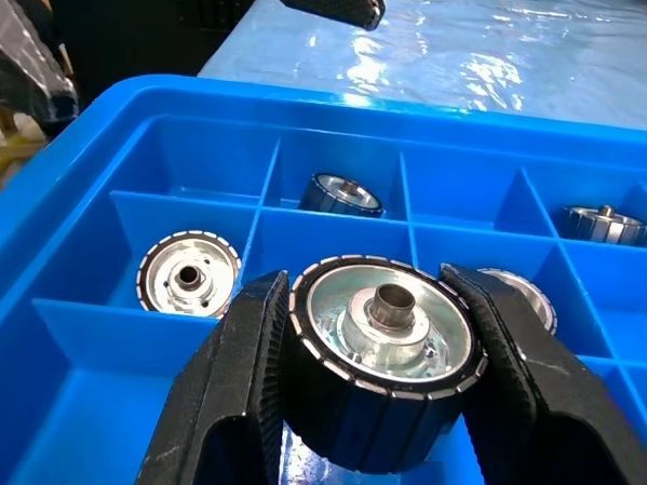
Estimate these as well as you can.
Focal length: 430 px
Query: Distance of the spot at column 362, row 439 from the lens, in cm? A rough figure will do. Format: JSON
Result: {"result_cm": 7}
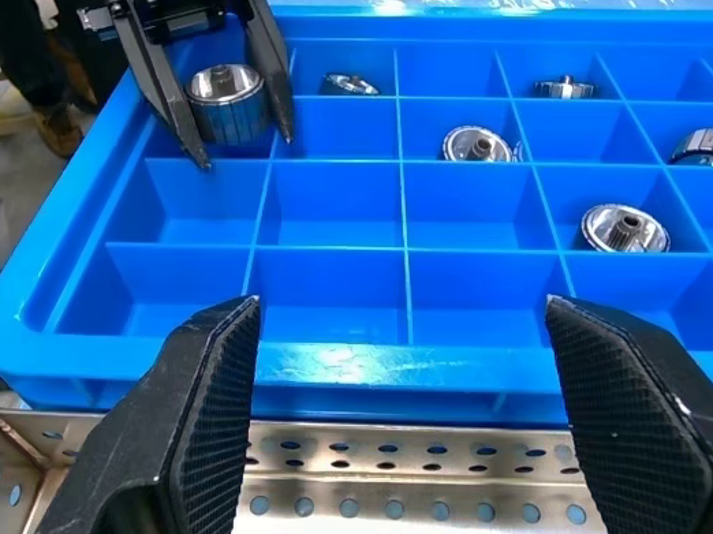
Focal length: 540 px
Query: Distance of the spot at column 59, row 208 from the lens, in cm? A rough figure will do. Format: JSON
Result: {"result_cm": 18}
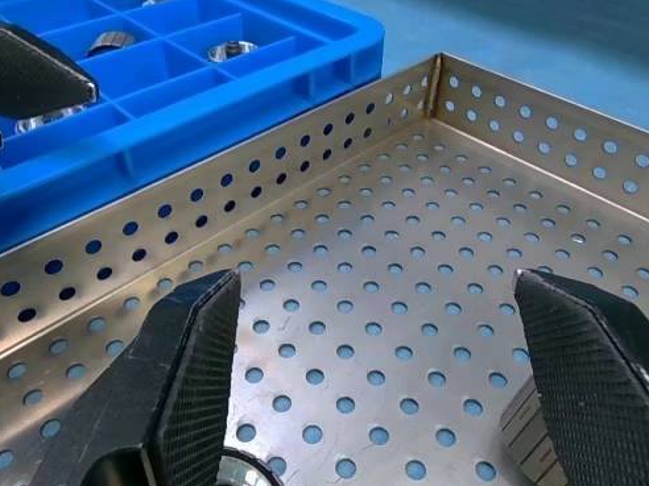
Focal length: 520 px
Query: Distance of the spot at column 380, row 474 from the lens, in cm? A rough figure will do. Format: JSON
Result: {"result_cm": 16}
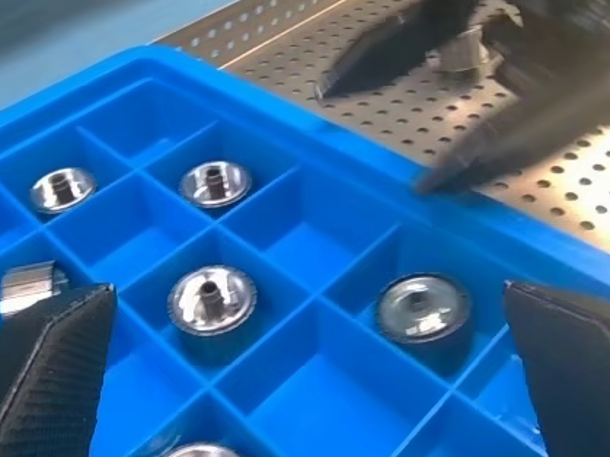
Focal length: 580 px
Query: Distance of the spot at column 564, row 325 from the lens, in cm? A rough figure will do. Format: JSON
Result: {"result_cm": 9}
